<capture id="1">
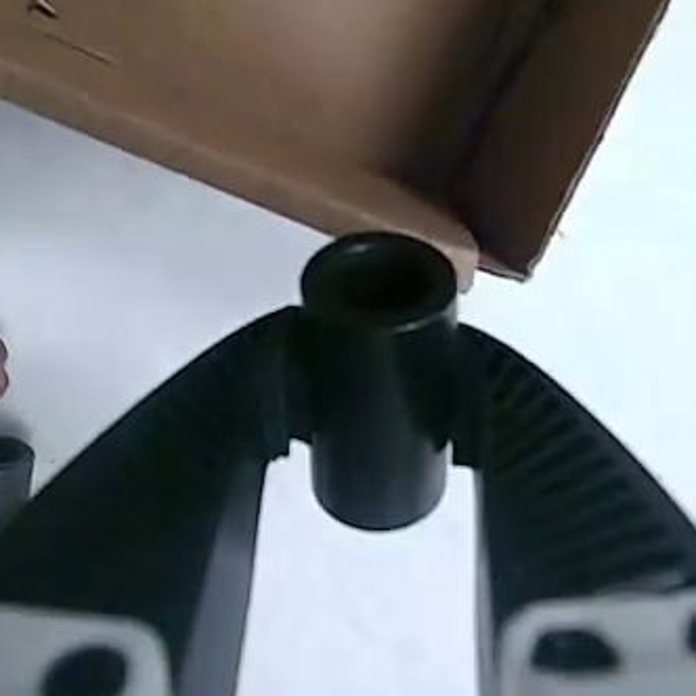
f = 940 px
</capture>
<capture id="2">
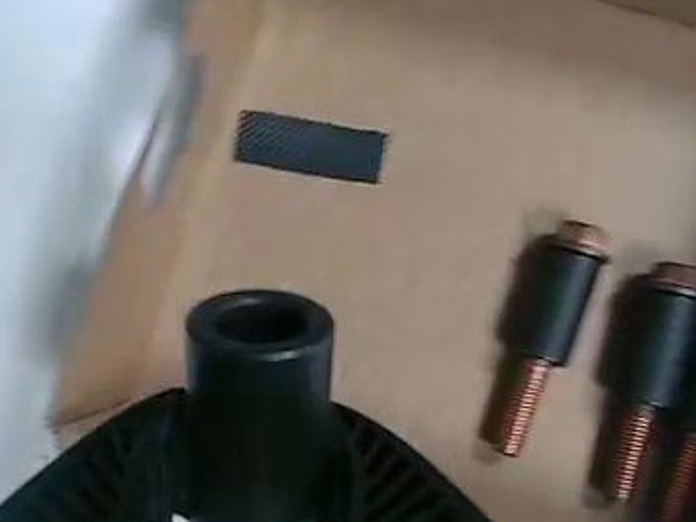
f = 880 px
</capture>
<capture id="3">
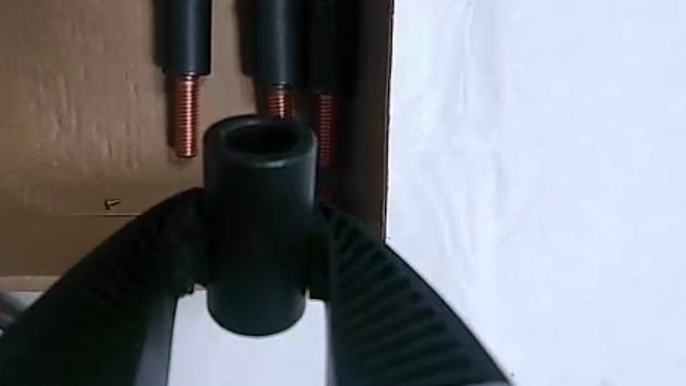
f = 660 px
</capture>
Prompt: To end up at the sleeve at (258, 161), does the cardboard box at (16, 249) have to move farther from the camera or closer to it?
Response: closer

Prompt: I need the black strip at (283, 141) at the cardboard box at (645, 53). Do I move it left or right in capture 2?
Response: right

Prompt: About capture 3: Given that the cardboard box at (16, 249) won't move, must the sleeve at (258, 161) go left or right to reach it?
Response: left

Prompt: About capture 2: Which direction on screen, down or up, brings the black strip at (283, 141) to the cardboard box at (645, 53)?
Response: up

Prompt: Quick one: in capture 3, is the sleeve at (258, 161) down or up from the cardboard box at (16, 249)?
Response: up

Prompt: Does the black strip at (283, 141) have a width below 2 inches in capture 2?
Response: yes

